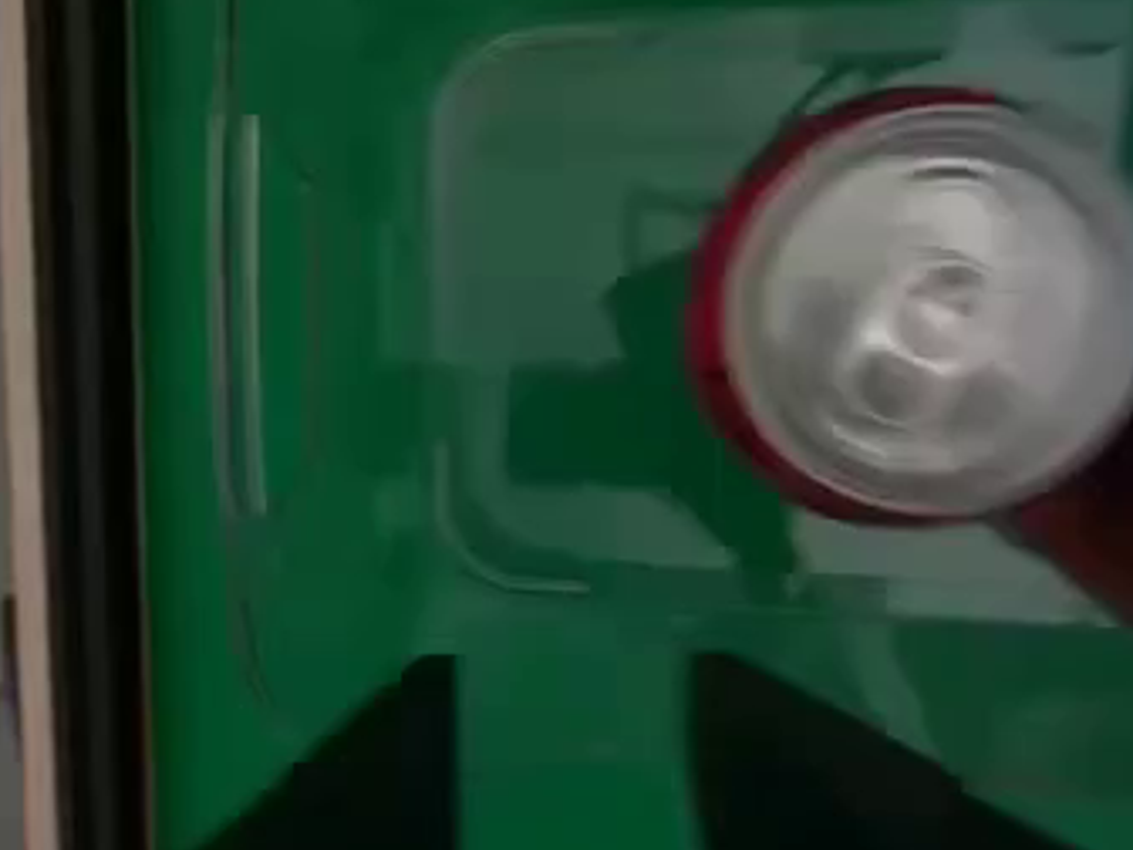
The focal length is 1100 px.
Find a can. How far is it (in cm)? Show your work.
Pixel: (932, 301)
Endpoints: (768, 153), (1078, 463)
Size in pixels = sqrt((1078 - 768)^2 + (463 - 153)^2) = 438 px
True size ≈ 6.0 cm
Distance = focal length * true size / size in pixels = 1100 * 6.0 / 438 = 15.1 cm
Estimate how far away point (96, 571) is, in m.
0.309
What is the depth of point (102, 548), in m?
0.307
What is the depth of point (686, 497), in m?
0.284
